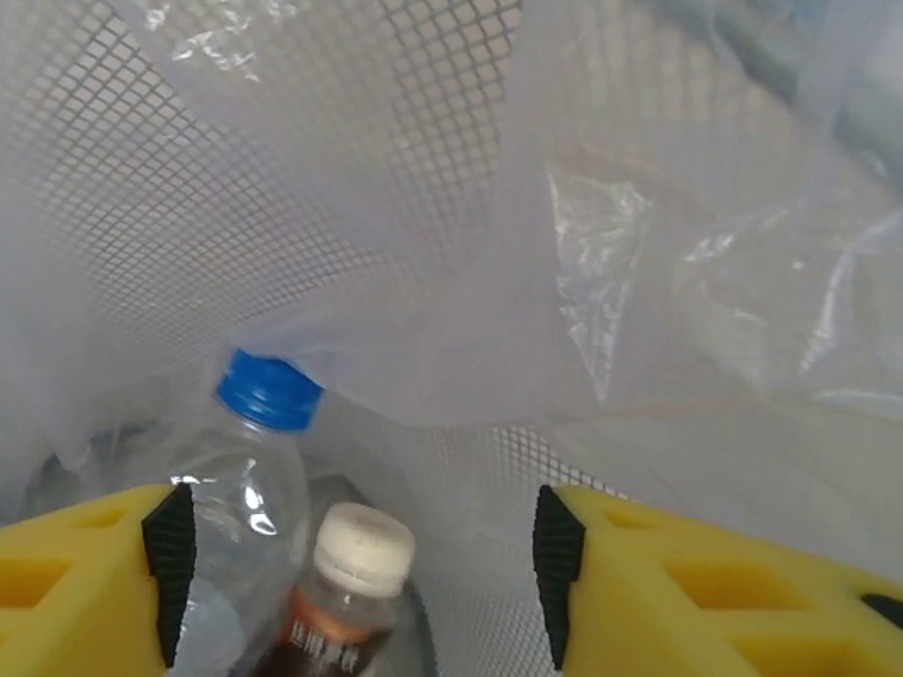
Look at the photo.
Input: The white-capped bottle at pixel <357, 552>: how far in front of the fingers, along the direction the hand points? Answer in m.
Output: around 0.082 m
Input: Calculate the gripper-frame translation, excluding approach, that aligns the gripper with the white-capped bottle at pixel <357, 552>. Answer in m.
Output: 0.002 m left, 0.102 m down
